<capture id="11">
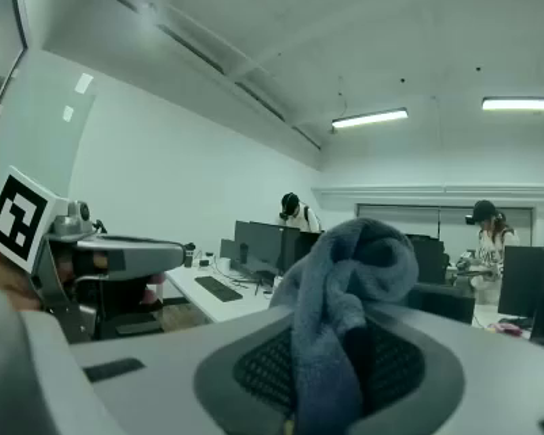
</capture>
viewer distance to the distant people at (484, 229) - 3.3 ft
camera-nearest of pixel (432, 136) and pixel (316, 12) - pixel (316, 12)
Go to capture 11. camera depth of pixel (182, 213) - 8.8 ft
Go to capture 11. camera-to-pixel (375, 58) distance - 6.5 ft
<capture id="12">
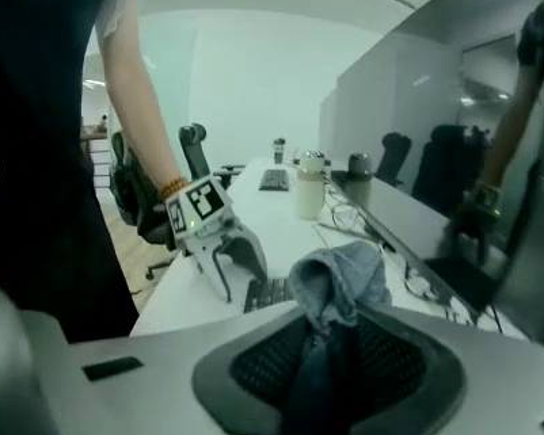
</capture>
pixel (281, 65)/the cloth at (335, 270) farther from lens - pixel (281, 65)
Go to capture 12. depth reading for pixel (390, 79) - 0.8 ft
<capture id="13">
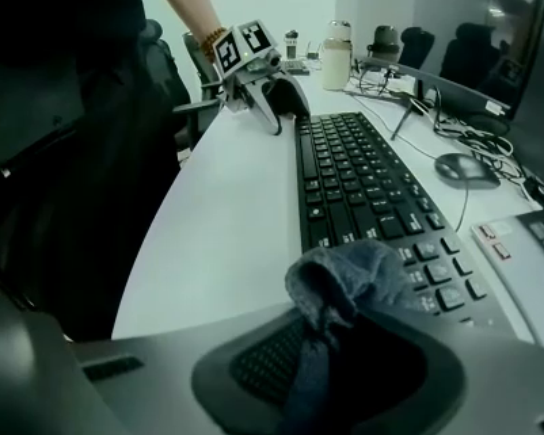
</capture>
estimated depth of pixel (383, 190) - 0.6 ft
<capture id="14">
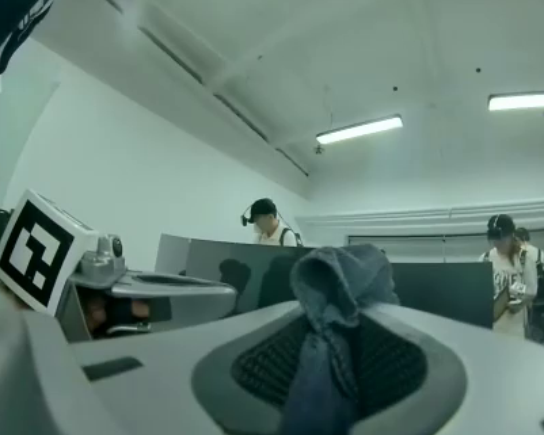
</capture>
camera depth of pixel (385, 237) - 10.5 ft
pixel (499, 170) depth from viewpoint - 5.4 ft
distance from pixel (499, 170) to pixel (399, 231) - 6.1 ft
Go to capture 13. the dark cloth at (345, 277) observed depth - 0.3 ft
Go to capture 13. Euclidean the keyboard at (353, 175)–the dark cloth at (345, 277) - 0.4 ft
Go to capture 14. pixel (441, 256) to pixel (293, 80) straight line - 11.5 ft
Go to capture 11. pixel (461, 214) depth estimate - 8.5 ft
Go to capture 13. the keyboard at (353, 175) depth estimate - 0.6 ft
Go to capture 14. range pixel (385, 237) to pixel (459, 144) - 6.7 ft
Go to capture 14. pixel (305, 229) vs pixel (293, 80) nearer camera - pixel (293, 80)
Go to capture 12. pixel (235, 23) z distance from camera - 6.5 ft
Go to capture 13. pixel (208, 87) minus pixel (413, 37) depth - 4.0 ft
